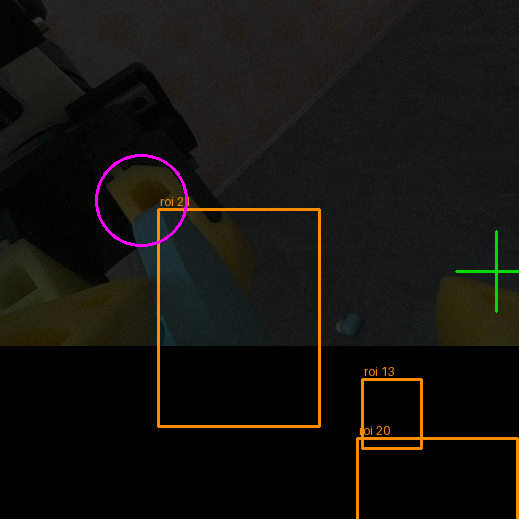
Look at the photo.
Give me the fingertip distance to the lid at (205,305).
around 1.9 cm
